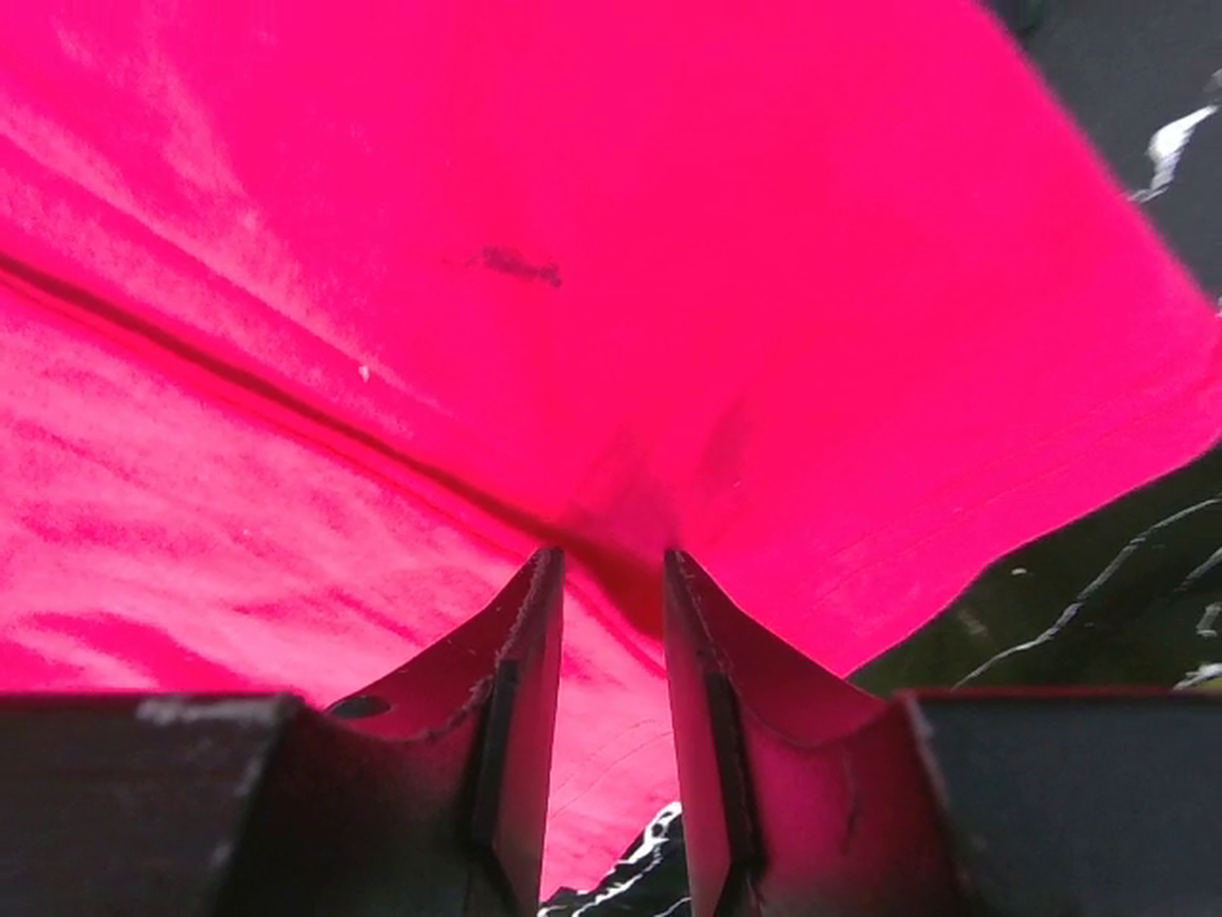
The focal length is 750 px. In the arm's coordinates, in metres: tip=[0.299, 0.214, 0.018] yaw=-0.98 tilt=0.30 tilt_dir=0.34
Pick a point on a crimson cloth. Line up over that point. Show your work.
Crimson cloth: at (392, 297)
Going straight down, the gripper lands at: (607, 547)
Error right in the picture ≈ -0.033 m
Error up in the picture ≈ 0.056 m
Picture right, in the arm's axes = (cos(yaw), sin(yaw)) = (cos(-0.98), sin(-0.98)) = (0.557, -0.830)
Picture up, in the arm's axes = (-sin(yaw), cos(yaw)) = (0.830, 0.557)
Move = error right · picture right + error up · picture up = -0.033 · (0.557, -0.830) + 0.056 · (0.830, 0.557) = (0.028, 0.059) m
Goal = tip + move = (0.299, 0.214) + (0.028, 0.059) = (0.327, 0.273) m
Length of the move = √(0.028² + 0.059²) = 0.065 m
Lined up before the move (within 0.02 m)? 0.065 ≥ 0.02, so no
